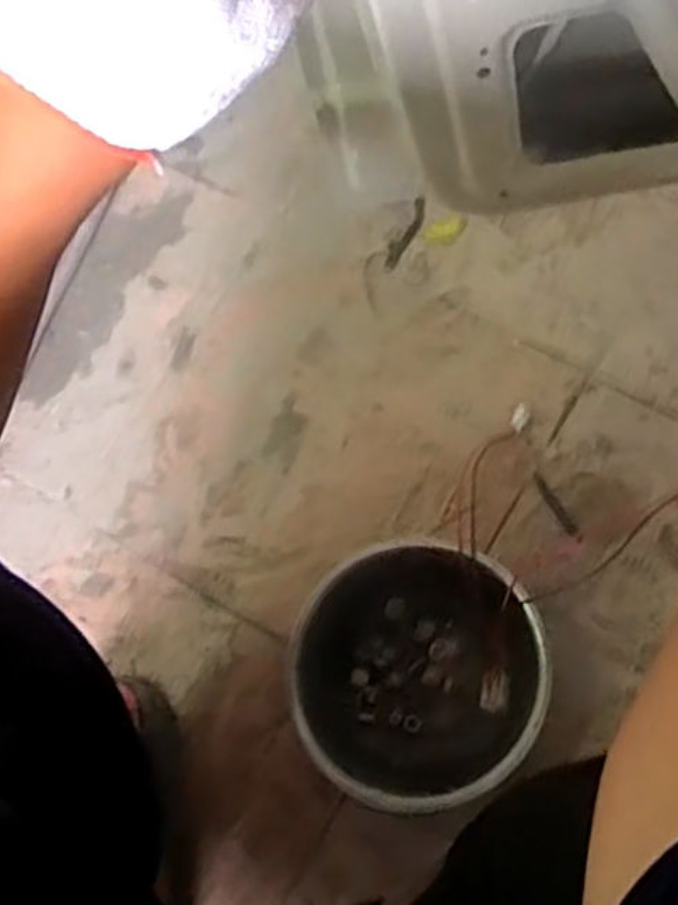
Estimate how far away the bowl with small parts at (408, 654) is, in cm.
78.5
